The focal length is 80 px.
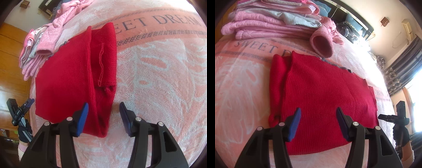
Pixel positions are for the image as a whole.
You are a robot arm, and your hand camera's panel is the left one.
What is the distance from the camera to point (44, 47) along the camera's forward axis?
0.267 m

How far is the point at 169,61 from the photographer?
93mm

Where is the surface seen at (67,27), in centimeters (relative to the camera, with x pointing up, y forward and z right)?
(32.0, 32.0, -20.1)

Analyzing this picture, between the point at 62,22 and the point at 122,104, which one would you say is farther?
the point at 62,22

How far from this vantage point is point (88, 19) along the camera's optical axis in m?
0.237

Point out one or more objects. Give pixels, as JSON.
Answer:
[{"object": "wooden wardrobe", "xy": [10, 51]}]

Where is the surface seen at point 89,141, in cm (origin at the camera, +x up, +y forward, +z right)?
(-11.7, 13.2, -2.9)

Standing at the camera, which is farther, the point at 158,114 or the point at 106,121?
the point at 106,121

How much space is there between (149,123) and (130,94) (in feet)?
0.183

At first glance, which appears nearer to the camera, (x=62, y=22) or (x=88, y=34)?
(x=88, y=34)

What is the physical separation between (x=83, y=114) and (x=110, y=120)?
55 mm

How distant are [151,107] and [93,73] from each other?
0.371ft

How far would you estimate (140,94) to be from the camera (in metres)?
0.111

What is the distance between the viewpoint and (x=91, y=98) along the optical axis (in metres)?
0.133

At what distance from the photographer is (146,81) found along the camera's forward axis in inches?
4.29

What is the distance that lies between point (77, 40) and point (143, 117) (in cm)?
23.2

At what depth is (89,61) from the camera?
0.144m

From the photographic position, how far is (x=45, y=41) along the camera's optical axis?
10.84 inches
